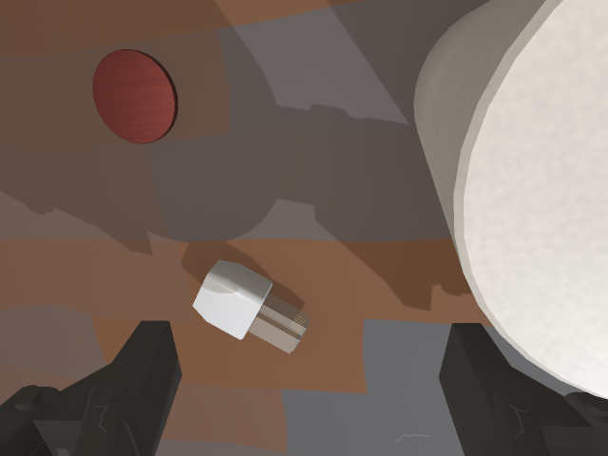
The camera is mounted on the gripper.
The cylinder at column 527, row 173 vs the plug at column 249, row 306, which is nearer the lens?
The cylinder.

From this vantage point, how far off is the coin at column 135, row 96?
Around 0.112 metres.

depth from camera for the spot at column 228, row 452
Around 0.164 metres.

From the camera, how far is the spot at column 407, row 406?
Around 0.137 metres.

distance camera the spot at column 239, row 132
Around 0.112 metres.

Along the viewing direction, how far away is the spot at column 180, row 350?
Around 0.148 metres.

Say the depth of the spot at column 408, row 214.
Around 0.111 metres.

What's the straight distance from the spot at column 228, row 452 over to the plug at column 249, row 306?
Around 0.083 metres.

